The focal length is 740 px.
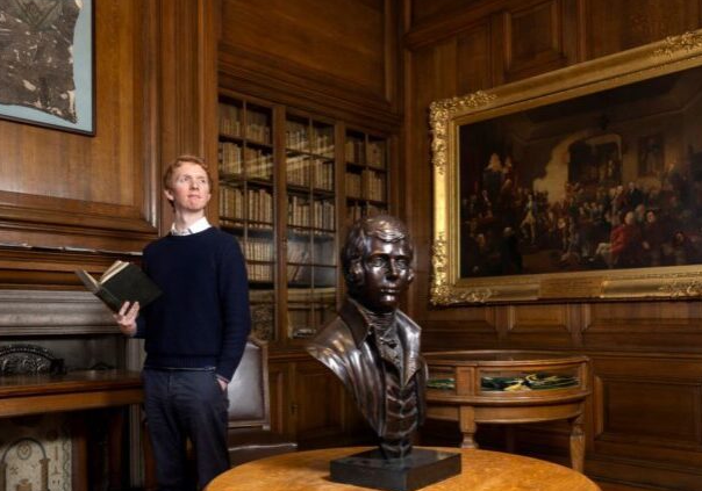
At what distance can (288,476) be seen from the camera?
1.92 metres

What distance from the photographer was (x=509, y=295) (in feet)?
18.6

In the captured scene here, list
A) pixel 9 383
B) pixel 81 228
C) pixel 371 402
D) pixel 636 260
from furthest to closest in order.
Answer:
pixel 636 260 → pixel 81 228 → pixel 9 383 → pixel 371 402

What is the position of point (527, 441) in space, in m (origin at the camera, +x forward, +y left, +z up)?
(5.47, -1.30, -1.45)

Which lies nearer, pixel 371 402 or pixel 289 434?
pixel 371 402

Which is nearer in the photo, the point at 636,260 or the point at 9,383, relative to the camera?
the point at 9,383

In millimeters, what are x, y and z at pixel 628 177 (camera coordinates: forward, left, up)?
(5053, -1891, 468)

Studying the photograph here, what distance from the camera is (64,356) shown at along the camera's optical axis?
4.20 meters

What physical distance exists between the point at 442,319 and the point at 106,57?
10.8 feet

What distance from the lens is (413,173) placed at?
6527mm

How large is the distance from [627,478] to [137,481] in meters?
3.10

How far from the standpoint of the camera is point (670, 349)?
4742mm

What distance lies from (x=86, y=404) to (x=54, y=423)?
72cm

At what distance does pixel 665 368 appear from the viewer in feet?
15.6

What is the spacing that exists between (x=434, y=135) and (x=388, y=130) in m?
0.43

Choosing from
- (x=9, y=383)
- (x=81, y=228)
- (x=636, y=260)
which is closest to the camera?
(x=9, y=383)

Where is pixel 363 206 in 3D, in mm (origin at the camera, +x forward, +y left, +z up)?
(6328, -104, 336)

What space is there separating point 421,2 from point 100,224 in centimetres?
370

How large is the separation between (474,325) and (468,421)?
217 cm

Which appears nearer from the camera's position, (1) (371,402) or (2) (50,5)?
(1) (371,402)

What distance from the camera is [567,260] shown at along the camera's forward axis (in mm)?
5345

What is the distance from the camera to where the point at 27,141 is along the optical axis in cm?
407

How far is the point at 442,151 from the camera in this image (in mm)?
6272
